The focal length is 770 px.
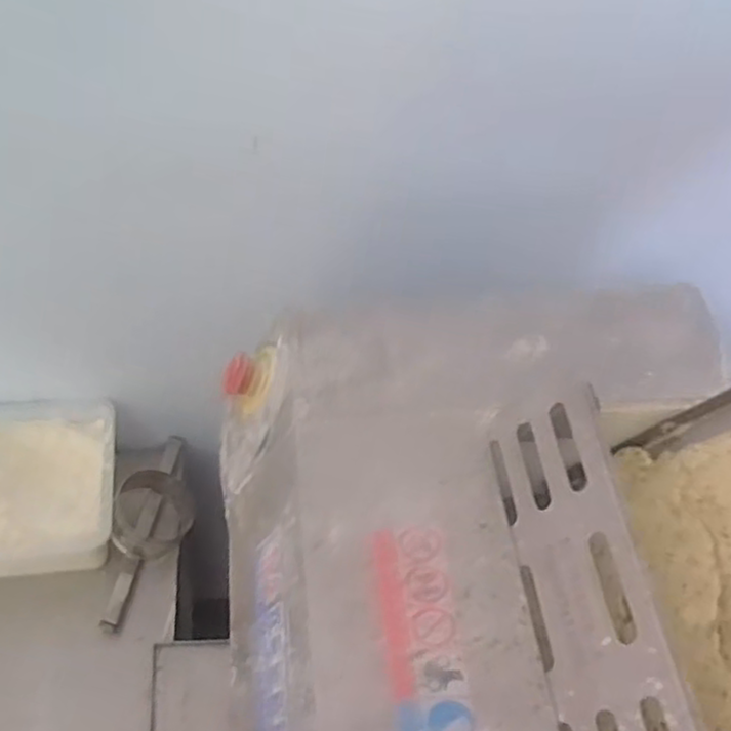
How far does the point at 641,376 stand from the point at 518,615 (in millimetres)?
233

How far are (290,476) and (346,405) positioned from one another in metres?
0.074

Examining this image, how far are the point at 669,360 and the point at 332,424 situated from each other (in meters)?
0.266

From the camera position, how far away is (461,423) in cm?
60.2

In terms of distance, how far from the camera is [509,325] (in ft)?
2.272

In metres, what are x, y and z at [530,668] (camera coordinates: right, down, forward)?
(0.101, 0.188, 0.461)

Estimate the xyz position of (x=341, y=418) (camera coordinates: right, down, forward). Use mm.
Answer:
(-21, 45, 598)

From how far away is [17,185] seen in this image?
44.66 inches

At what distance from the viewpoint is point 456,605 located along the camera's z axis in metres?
0.491

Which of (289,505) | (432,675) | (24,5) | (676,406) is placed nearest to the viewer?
(432,675)

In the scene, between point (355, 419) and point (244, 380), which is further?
point (244, 380)

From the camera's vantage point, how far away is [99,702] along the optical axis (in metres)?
0.850

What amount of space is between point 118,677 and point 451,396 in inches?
22.02

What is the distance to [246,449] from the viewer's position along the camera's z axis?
0.664m

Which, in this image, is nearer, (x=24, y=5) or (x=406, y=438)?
(x=406, y=438)

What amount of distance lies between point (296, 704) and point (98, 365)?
976 millimetres

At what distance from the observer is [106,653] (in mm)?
874

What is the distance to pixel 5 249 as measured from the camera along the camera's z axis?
1.147 metres

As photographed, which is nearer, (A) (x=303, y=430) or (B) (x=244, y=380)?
(A) (x=303, y=430)

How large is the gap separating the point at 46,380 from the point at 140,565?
449 mm

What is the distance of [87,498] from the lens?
3.154 ft

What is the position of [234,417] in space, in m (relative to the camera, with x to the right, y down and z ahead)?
(-0.123, 0.052, 0.706)

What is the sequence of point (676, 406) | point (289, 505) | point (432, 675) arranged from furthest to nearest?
point (676, 406) → point (289, 505) → point (432, 675)
